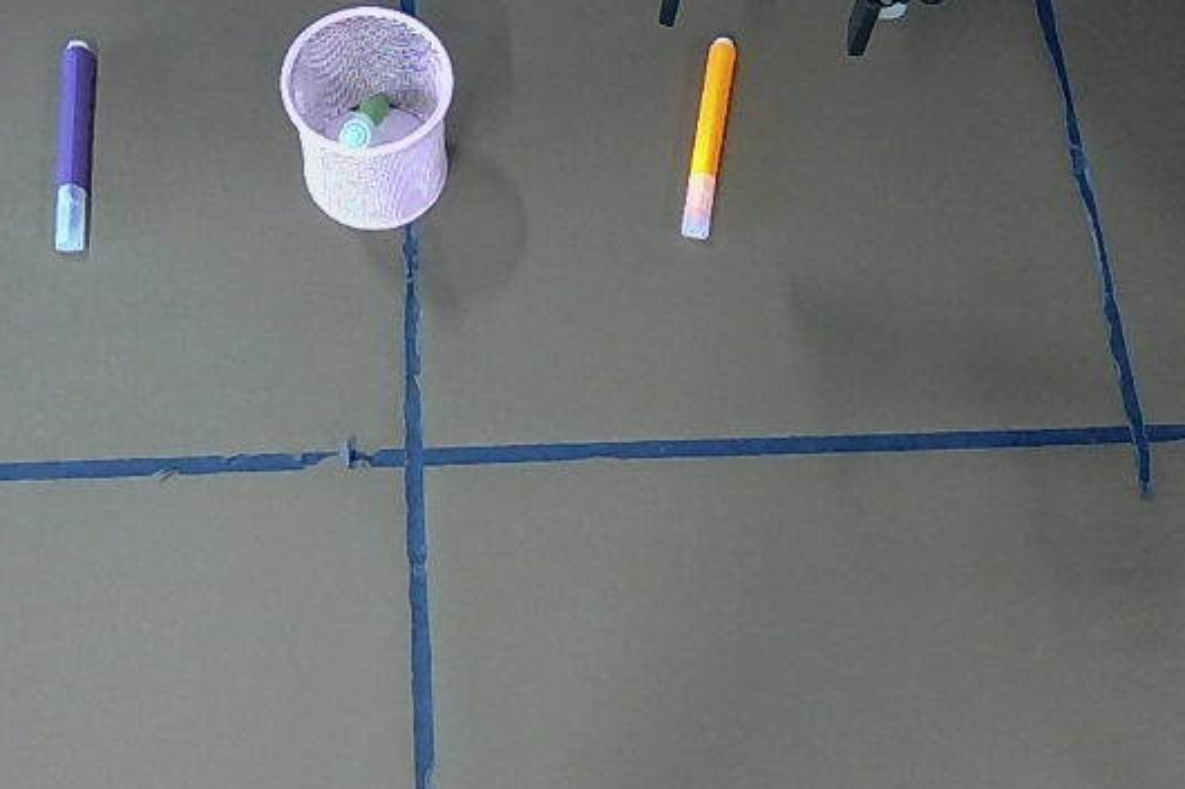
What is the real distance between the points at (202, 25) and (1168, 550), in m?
0.631
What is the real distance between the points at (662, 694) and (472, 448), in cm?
16.3
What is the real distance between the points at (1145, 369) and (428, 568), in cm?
42.2
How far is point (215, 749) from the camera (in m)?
0.770
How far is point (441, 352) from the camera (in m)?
0.861
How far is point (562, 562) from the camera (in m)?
0.815
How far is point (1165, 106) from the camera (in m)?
0.950
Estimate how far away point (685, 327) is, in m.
0.875
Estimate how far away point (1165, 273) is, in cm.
90.0
